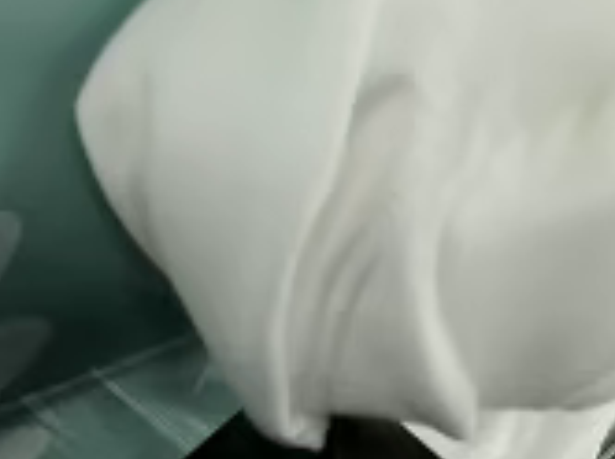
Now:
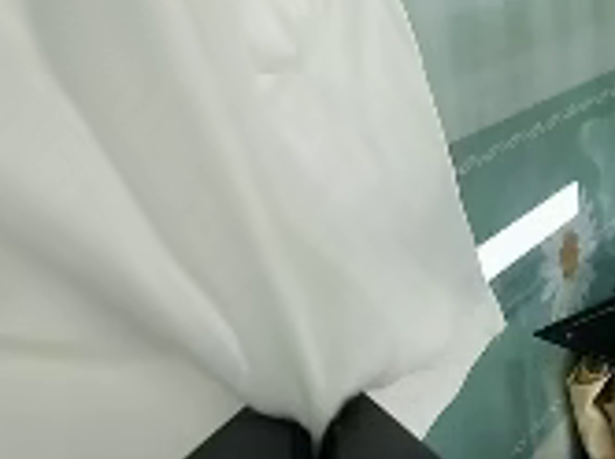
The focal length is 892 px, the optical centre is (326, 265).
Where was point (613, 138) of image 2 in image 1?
out of view
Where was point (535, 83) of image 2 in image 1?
out of view
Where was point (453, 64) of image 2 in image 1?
out of view
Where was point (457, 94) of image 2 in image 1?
out of view
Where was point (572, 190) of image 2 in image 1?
out of view
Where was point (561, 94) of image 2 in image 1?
out of view
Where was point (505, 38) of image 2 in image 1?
out of view
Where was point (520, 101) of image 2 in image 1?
out of view
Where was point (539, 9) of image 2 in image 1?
out of view
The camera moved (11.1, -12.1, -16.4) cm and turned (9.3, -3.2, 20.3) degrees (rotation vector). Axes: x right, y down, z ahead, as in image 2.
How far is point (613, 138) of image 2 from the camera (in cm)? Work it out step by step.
Match in image 1: out of view, so can't triangulate
Depth by eye ≈ 77.8 cm
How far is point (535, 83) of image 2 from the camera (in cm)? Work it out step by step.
Match in image 1: out of view, so can't triangulate
Depth by eye ≈ 64.3 cm
